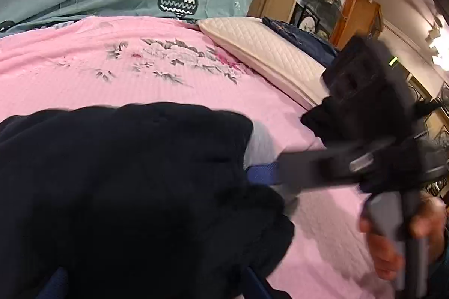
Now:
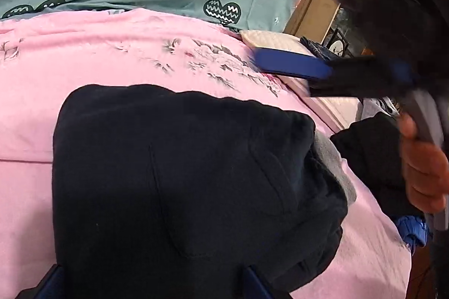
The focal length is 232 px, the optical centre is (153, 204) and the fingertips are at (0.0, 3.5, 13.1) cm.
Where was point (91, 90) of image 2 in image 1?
[6, 123]
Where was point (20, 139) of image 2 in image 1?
out of view
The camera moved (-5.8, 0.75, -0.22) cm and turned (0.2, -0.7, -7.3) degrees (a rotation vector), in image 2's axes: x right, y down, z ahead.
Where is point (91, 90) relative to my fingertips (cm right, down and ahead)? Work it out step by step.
In image 1: (6, 123)
Lens distortion: too large to triangulate
Estimated depth ≈ 15.4 cm
Right of the camera ≈ -4.6 cm
Down from the camera ≈ -8.5 cm
Offset = (right, down, depth) - fingertips = (-4.6, -8.5, 15.4) - (0.0, 3.5, 13.1) = (-4.6, -12.0, 2.3) cm
Is that point where the fingertips would close? no
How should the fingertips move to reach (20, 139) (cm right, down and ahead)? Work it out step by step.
In image 1: out of view, so can't triangulate
Estimated depth ≈ 16.8 cm
Right of the camera ≈ -11.3 cm
Down from the camera ≈ -5.5 cm
Offset = (right, down, depth) - fingertips = (-11.3, -5.5, 16.8) - (0.0, 3.5, 13.1) = (-11.3, -9.0, 3.7) cm
Is that point where the fingertips would close? no
